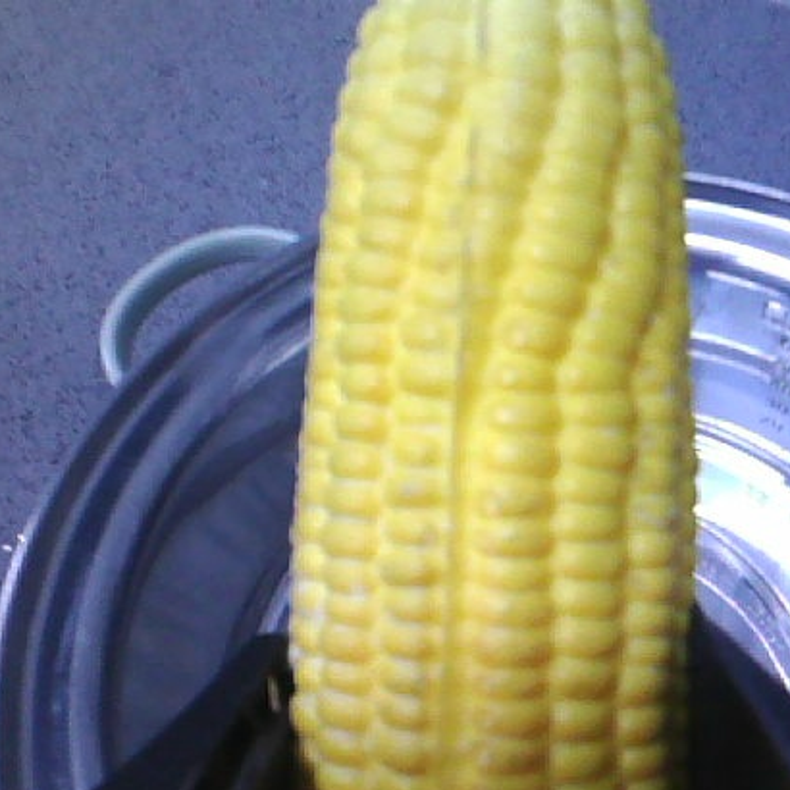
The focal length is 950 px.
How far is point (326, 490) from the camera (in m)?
0.091
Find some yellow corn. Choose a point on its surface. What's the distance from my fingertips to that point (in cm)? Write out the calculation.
Where the fingertips would meet: pixel (490, 700), depth ~ 11.7 cm
Yellow corn: pixel (496, 538), depth ~ 8.6 cm
Forward = object depth - fingertip depth = 8.6 - 11.7 = -3.1 cm
Right of the fingertips ~ 0.0 cm
Down from the fingertips ~ -2.3 cm
Total distance = sqrt(forward**2 + right**2 + down**2) = sqrt((-3.1)**2 + 0.0**2 + (-2.3)**2) = 3.9 cm
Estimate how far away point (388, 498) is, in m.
0.088
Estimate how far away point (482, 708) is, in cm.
8.6
